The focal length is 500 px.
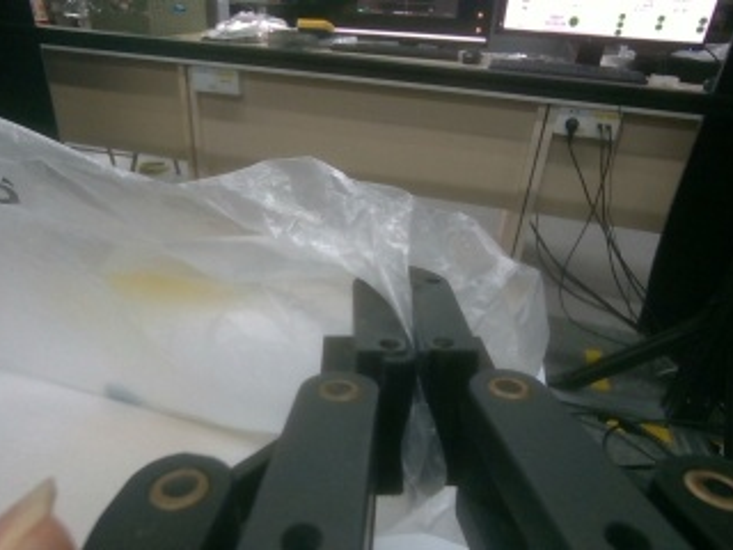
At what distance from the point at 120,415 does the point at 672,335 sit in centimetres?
130.1

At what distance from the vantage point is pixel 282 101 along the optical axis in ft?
5.506

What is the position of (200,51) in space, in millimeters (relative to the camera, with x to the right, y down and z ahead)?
(-464, -624, 1371)

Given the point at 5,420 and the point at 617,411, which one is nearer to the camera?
the point at 5,420

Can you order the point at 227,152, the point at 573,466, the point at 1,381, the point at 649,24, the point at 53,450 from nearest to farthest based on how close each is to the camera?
1. the point at 573,466
2. the point at 53,450
3. the point at 1,381
4. the point at 649,24
5. the point at 227,152

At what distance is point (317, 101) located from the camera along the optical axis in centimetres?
165.6

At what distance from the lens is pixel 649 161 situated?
1504mm

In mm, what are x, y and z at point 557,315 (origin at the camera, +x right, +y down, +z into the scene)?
(654, 137, 1721)

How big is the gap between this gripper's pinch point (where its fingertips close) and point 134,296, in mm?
104

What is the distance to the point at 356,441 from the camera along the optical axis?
6.2 cm

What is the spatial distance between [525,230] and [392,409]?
1749 millimetres

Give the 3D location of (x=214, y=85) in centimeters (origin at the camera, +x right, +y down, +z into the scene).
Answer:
(-52.5, -65.1, 169.5)

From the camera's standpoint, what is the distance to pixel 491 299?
0.411 ft

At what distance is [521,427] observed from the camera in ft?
0.208

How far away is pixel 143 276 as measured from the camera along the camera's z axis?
0.551ft

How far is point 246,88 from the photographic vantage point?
5.505 feet

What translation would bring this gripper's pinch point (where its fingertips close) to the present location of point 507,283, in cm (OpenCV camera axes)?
(3.0, -0.7, 1.4)

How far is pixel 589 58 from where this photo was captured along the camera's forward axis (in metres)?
1.689

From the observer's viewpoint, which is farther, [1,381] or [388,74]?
[388,74]

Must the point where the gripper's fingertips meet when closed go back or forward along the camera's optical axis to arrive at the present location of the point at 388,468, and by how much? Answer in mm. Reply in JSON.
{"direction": "back", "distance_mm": 31}

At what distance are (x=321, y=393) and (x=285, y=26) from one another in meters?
2.090

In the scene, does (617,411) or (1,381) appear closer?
(1,381)

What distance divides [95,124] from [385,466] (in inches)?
85.01

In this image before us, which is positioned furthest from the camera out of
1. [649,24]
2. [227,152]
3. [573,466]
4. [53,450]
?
[227,152]

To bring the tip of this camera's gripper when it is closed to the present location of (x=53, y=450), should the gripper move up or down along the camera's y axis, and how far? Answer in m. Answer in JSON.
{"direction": "down", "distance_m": 0.107}

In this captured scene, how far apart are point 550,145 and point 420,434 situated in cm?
164.6

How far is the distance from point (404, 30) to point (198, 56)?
84.9 centimetres
